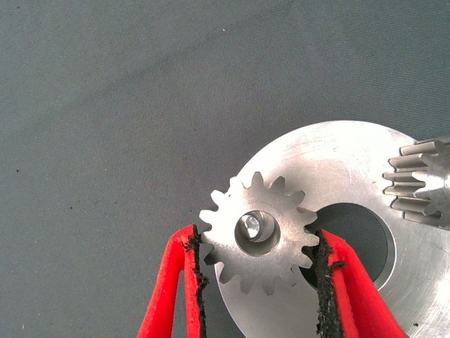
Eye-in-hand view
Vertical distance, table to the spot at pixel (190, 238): 59 mm
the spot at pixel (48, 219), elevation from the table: 0 mm
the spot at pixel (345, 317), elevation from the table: 79 mm
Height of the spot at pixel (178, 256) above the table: 63 mm
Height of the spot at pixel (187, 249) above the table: 61 mm
